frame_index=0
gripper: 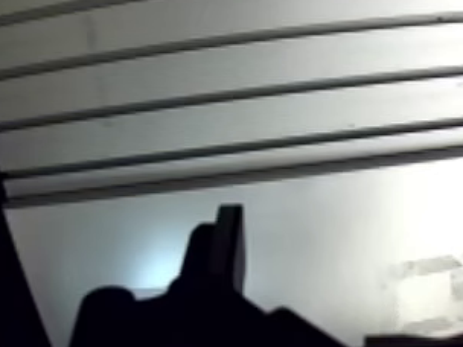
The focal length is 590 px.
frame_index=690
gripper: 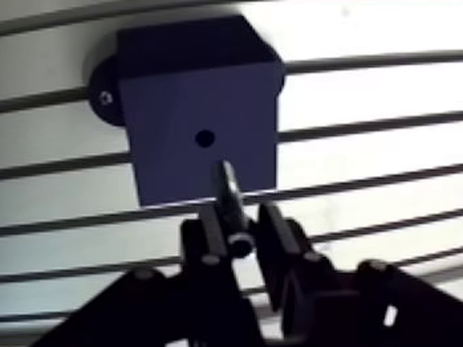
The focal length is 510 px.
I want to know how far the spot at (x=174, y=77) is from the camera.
23 centimeters, roughly.
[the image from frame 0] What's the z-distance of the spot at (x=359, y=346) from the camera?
I'd estimate 61 centimeters.
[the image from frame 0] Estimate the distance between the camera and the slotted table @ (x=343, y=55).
The depth is 50 centimeters.
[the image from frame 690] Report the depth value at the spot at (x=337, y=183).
Looks like 38 centimeters.
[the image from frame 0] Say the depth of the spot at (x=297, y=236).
About 56 centimeters.
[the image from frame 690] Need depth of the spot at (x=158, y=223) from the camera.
Depth: 37 centimeters.
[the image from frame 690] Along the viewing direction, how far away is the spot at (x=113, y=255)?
I'd say 38 centimeters.
